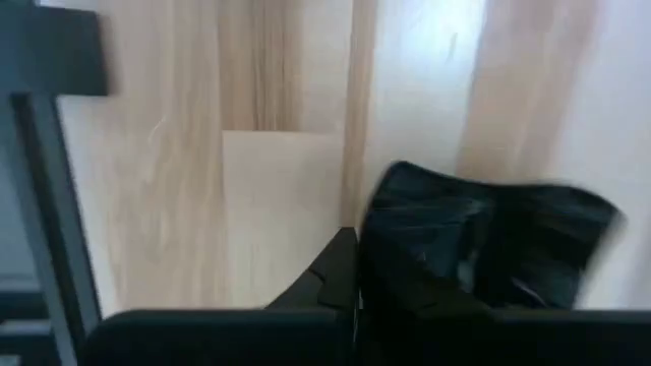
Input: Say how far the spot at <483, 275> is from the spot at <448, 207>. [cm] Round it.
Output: That's roughly 3 cm.
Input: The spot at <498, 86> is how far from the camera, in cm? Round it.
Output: About 11 cm from the camera.
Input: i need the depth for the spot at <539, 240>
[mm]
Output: That's 126 mm.
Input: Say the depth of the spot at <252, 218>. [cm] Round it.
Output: The depth is 13 cm.
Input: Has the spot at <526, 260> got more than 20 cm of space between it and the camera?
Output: No
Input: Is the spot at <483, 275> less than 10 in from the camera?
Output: Yes
